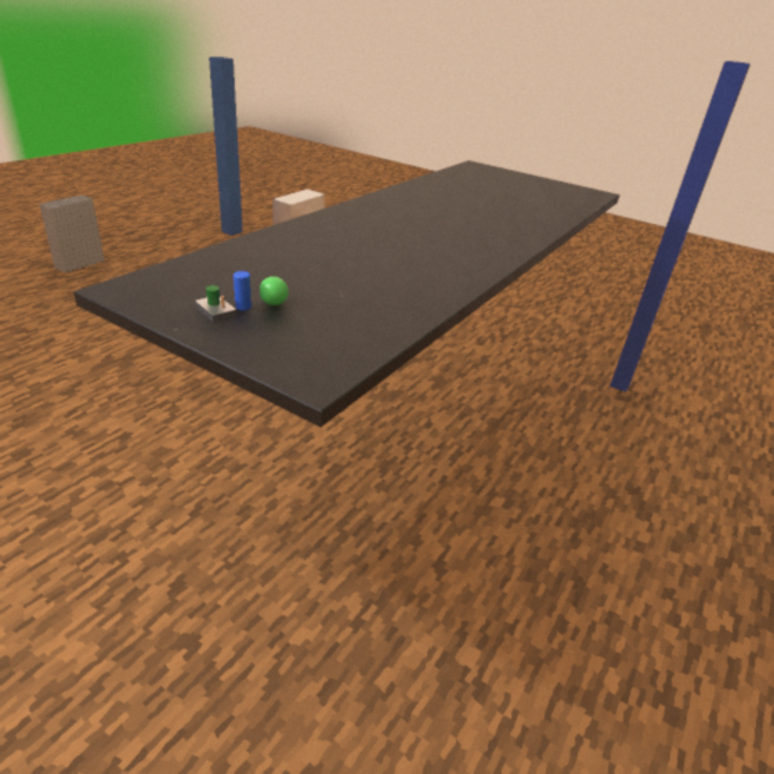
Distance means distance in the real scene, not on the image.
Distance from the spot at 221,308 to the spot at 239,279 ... 0.057 m
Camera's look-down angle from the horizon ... 34 degrees
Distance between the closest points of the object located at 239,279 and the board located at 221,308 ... 0.013 m
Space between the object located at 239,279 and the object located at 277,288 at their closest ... 0.016 m
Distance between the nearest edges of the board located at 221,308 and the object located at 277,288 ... 0.054 m
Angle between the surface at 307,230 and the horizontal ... 0 degrees
